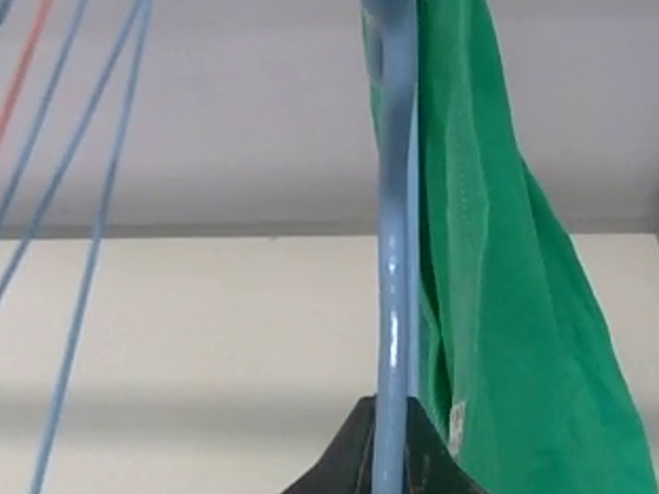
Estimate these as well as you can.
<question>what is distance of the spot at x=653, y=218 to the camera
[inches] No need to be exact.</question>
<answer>roughly 30 inches</answer>
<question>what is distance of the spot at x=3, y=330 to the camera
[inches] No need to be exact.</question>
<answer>roughly 31 inches</answer>
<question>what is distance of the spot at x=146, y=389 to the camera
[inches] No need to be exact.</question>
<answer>roughly 28 inches</answer>
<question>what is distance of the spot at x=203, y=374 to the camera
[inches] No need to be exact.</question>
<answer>roughly 28 inches</answer>
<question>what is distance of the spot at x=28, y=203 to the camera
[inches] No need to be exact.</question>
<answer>roughly 33 inches</answer>
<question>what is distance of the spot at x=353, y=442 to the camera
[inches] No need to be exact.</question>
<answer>roughly 5 inches</answer>
